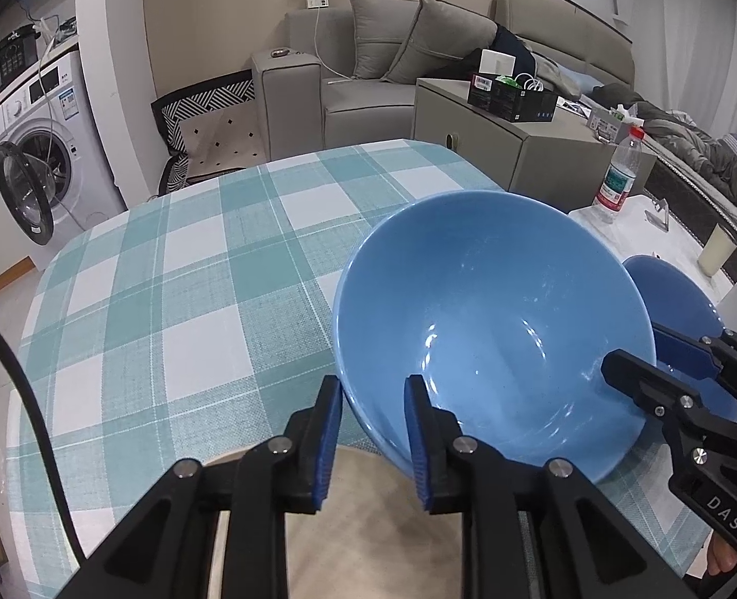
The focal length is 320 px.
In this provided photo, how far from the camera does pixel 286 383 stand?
217mm

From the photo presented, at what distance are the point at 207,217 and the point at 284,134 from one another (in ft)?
2.273

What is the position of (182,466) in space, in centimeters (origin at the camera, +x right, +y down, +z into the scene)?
(-4.7, 4.2, 6.1)

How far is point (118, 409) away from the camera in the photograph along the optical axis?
189 millimetres

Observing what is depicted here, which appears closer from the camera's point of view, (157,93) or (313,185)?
(313,185)

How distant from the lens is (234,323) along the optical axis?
0.249 meters

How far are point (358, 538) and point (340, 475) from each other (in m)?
0.041

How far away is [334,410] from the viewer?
0.101 metres

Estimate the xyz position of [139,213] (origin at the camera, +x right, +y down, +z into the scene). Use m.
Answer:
(-0.335, -0.127, 0.361)

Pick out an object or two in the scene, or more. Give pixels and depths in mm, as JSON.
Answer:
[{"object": "checked tablecloth", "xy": [171, 269], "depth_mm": 289}, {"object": "tilted light-blue bowl", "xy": [491, 321], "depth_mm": 199}]

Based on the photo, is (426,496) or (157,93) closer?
(426,496)

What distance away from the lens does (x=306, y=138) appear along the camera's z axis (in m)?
0.929

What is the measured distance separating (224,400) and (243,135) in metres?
1.695

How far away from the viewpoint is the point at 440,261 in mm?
192

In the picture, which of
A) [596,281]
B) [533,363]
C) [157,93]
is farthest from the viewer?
[157,93]

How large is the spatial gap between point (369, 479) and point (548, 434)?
0.347 ft

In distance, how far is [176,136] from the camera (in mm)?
1284

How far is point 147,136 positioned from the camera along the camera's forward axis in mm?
993
